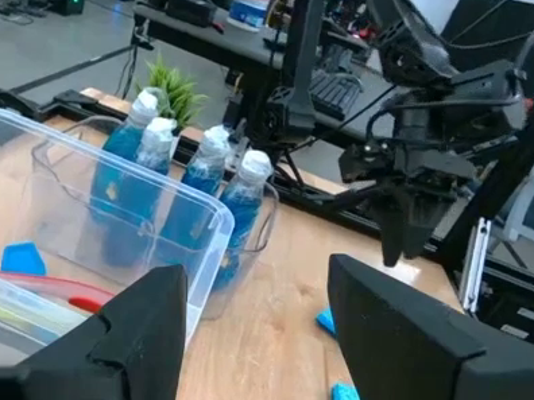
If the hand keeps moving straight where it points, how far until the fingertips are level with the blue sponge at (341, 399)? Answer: 9.0 in
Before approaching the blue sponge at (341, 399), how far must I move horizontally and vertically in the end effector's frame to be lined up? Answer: right 4.5 in, down 10.7 in
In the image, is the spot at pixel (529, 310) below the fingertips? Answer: yes
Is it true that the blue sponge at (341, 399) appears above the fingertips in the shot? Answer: no
